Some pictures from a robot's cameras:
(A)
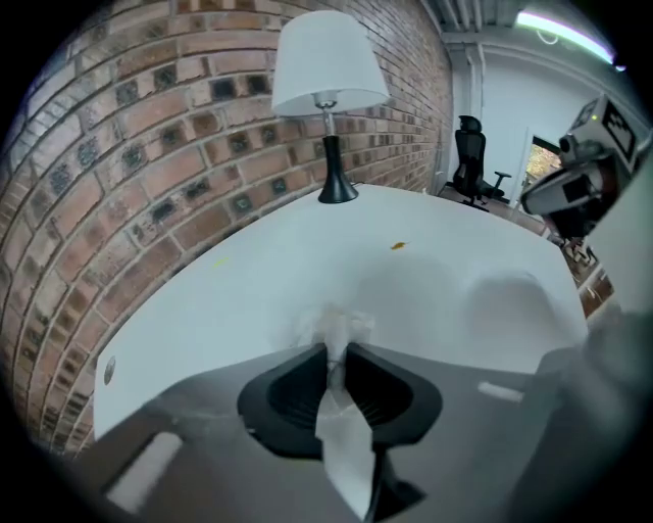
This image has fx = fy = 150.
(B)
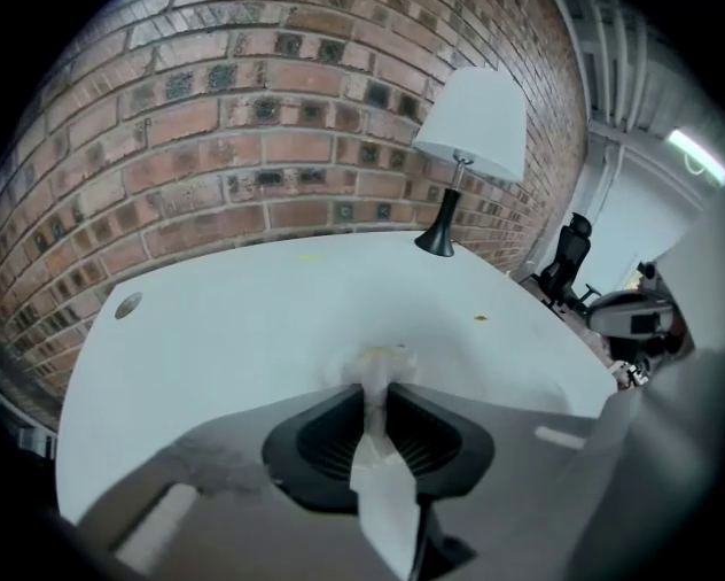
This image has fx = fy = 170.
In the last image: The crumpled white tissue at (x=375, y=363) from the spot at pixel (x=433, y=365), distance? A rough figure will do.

Approx. 81 mm.

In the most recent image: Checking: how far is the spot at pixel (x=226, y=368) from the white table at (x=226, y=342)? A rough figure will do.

Approx. 29 mm.

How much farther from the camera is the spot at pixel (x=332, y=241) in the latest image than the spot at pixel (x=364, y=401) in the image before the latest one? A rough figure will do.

257 mm.

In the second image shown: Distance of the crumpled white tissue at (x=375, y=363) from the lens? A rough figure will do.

Approx. 106 mm.

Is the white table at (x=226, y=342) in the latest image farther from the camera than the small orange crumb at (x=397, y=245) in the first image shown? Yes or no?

No.

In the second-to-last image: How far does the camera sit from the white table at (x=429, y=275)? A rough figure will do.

Approx. 152 mm.

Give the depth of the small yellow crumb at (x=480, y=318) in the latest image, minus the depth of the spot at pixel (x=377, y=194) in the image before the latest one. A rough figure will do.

-117 mm.

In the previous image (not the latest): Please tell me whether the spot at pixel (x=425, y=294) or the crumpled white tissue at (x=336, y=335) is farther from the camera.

The spot at pixel (x=425, y=294).

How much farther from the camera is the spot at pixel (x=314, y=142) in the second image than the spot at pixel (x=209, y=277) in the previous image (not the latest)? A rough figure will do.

38 mm.

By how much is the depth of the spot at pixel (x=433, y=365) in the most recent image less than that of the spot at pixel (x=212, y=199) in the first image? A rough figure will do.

95 mm.

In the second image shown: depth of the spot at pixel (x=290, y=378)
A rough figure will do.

Approx. 130 mm.

